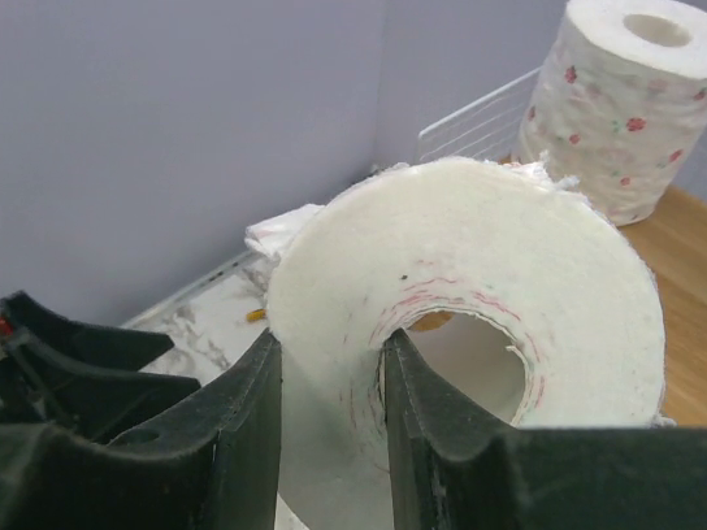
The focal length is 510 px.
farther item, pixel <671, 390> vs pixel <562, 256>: pixel <671, 390>
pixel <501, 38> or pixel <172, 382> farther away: pixel <501, 38>
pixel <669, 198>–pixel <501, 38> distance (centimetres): 41.9
